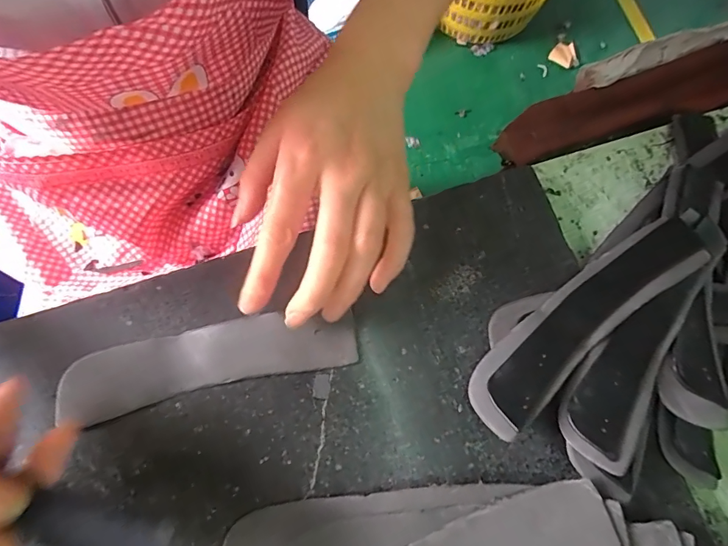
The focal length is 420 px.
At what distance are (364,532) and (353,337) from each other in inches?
3.92

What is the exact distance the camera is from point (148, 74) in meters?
0.244

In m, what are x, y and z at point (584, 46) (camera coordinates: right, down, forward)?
(0.644, -0.663, 1.233)

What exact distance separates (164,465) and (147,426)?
0.078 feet

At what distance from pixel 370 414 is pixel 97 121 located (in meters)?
0.291

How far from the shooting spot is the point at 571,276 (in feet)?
0.853

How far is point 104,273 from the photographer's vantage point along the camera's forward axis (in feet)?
1.338

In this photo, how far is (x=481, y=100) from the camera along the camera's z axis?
3.956 ft

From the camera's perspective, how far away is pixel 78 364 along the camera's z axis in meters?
0.244

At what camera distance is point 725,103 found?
33.7cm

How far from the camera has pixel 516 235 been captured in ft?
0.888

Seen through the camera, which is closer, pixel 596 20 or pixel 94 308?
pixel 94 308

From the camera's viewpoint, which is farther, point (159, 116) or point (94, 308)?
point (159, 116)

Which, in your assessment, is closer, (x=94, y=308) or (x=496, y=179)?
(x=94, y=308)

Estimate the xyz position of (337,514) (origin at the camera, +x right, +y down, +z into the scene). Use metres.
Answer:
(-0.014, 0.125, 0.218)

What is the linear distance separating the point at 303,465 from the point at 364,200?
14.8cm

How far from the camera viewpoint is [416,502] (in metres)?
0.217

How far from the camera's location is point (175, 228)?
391mm

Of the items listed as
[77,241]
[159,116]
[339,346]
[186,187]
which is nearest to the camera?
[339,346]

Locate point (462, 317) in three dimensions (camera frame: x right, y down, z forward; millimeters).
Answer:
(60, 27, 256)

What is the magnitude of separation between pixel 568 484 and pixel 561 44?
53.68 inches

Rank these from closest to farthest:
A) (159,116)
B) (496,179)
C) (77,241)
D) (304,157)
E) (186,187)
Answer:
1. (304,157)
2. (496,179)
3. (159,116)
4. (186,187)
5. (77,241)

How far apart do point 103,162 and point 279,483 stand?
27.9 cm
